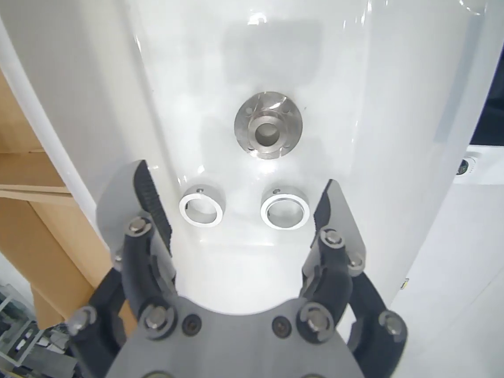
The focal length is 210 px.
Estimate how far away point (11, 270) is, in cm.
217.7
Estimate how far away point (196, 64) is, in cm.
16.6
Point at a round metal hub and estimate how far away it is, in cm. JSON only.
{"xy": [267, 126], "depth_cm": 16.1}
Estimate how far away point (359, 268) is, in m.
0.077
